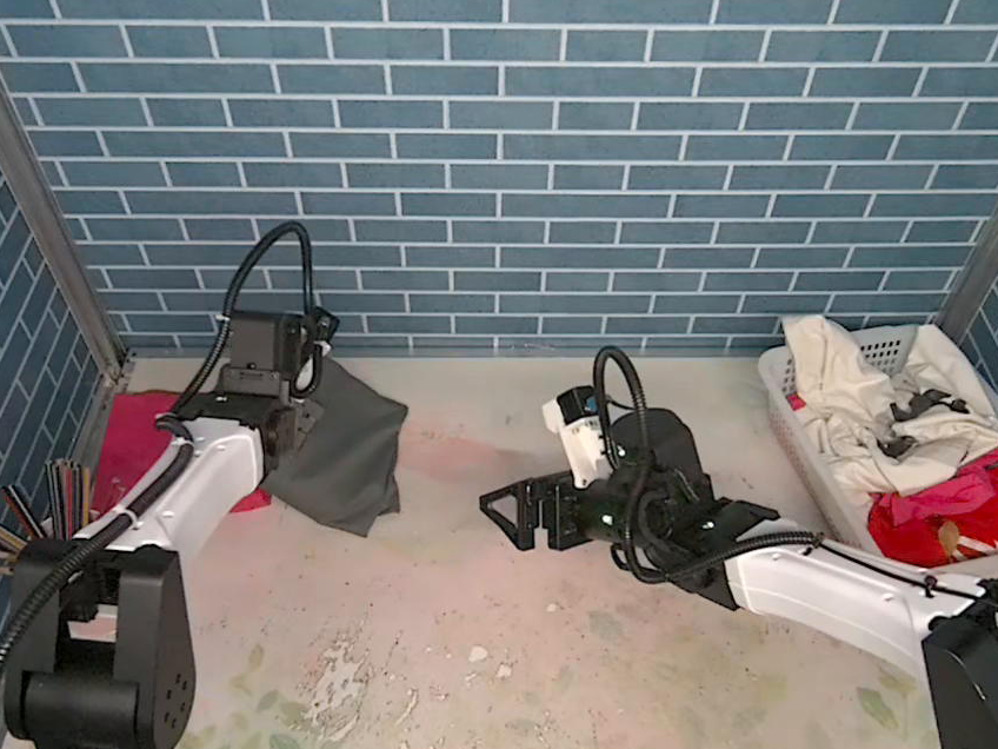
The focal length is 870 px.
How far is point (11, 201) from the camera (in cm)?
103.2
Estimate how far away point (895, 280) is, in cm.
118.1
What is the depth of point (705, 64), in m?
0.942
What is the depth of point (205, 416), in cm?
68.5
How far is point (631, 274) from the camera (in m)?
1.162
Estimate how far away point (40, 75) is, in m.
0.949
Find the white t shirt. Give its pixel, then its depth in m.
(910, 428), 1.020 m
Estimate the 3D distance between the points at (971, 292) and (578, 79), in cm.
62.2
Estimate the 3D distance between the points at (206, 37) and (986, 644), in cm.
90.1
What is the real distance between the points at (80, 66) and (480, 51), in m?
0.436
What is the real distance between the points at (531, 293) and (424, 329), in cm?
17.4
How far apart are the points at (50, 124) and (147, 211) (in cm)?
14.1
